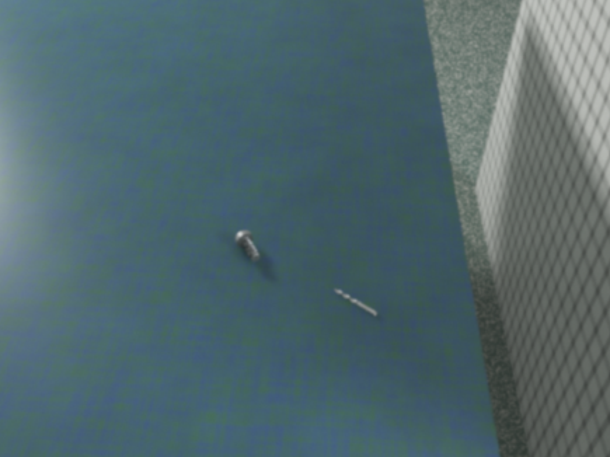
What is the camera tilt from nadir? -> 48°
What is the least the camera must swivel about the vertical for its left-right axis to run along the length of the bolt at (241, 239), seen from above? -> 64°
